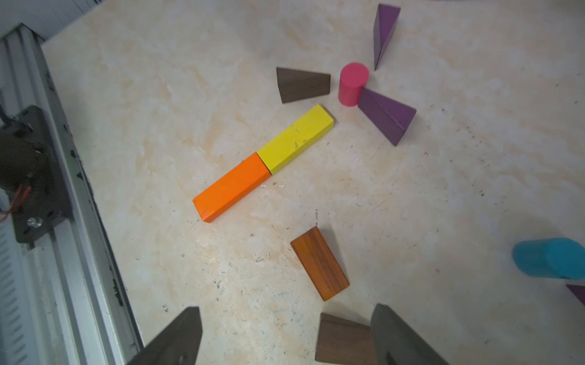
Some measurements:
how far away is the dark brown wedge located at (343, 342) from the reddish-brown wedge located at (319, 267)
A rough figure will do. 2 inches.
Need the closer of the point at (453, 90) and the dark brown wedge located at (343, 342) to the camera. The dark brown wedge located at (343, 342).
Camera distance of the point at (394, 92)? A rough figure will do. 9 inches.
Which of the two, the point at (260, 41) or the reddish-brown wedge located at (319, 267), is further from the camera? The point at (260, 41).
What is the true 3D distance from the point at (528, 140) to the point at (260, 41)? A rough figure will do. 13 inches.
